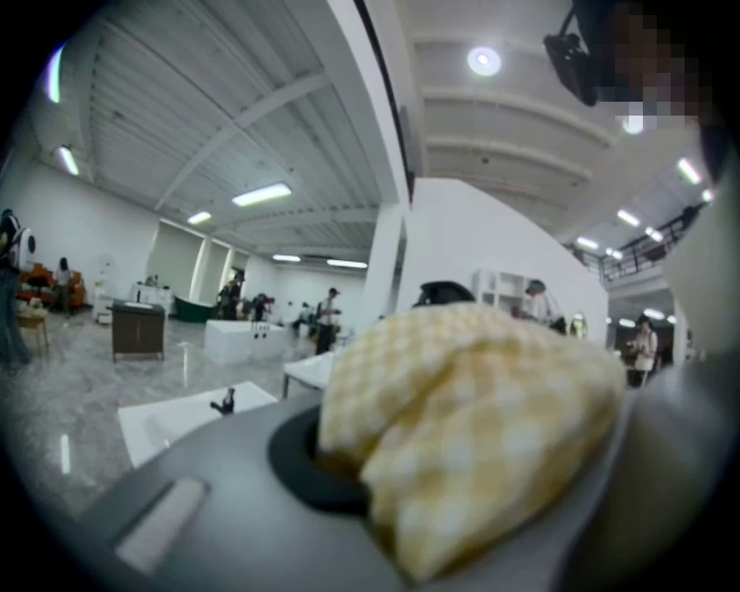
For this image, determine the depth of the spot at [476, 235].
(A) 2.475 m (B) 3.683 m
(A) 2.475 m
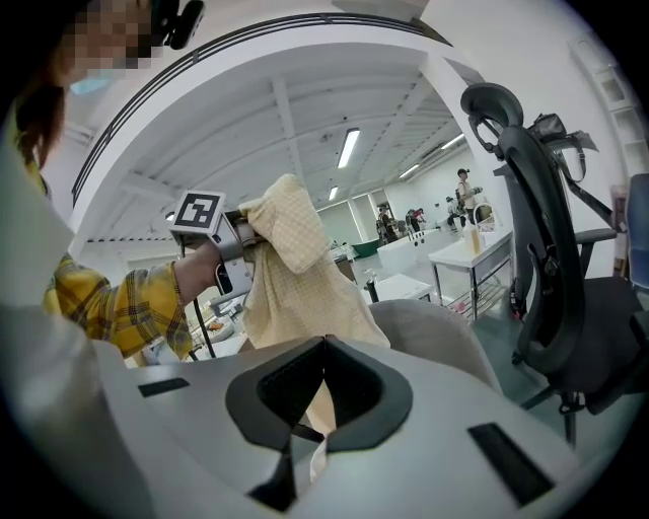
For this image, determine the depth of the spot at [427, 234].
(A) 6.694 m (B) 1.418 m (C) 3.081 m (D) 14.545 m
(C) 3.081 m
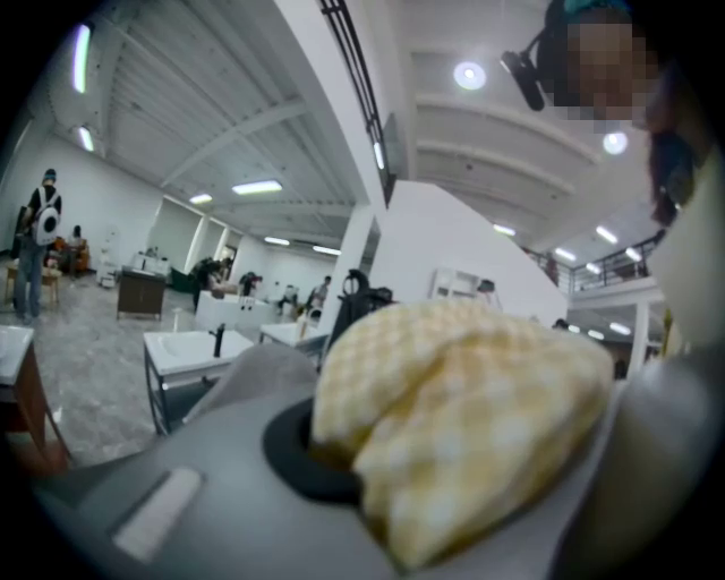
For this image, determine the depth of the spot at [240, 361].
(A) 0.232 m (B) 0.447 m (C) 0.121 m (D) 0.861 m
(B) 0.447 m
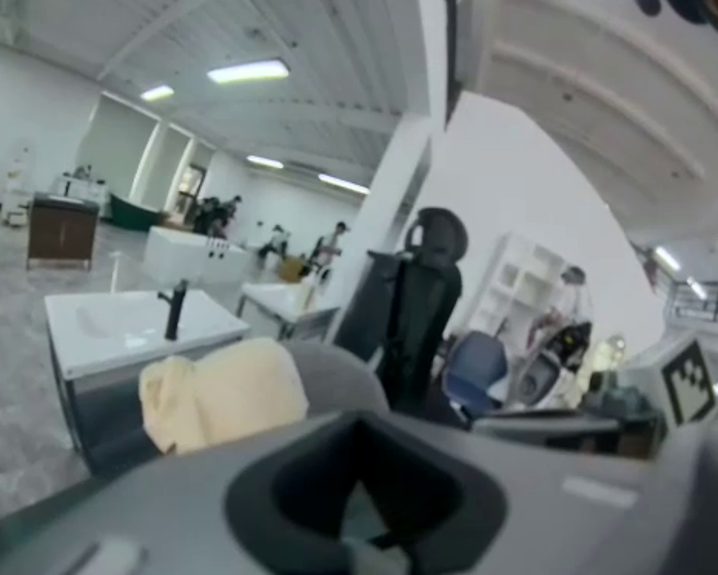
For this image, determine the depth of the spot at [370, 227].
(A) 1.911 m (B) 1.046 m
(A) 1.911 m
